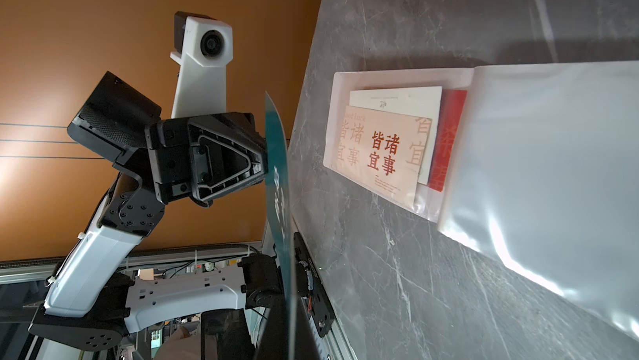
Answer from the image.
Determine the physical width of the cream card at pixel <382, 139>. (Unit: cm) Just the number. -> 9.6
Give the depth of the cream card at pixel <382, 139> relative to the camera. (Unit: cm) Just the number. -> 33.0
